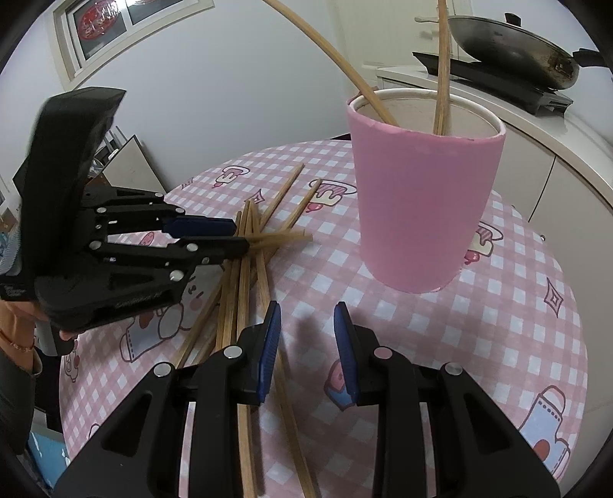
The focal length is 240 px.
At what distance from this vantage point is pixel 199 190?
0.971ft

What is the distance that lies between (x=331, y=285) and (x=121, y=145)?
5.200 ft

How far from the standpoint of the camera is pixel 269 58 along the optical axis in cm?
105.6

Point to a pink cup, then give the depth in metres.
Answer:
[421, 199], 0.089 metres

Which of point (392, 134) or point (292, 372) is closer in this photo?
point (392, 134)

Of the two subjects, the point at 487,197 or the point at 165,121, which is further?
the point at 165,121

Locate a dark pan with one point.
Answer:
(513, 50)

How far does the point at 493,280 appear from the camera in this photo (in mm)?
132

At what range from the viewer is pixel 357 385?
0.07 metres

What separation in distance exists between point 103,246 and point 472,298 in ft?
0.74

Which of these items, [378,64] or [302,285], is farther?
[378,64]

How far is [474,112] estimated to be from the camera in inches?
3.57

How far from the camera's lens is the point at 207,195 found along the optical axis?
28.1 cm

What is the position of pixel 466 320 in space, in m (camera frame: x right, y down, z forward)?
(0.103, 0.045, 0.122)

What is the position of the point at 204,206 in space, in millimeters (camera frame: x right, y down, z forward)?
(-123, -52, 265)

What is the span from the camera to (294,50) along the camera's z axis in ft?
3.47

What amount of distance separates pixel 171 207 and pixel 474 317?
0.23m

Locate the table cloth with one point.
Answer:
(517, 344)

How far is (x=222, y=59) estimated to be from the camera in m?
0.97

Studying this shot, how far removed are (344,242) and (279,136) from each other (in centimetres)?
149.6
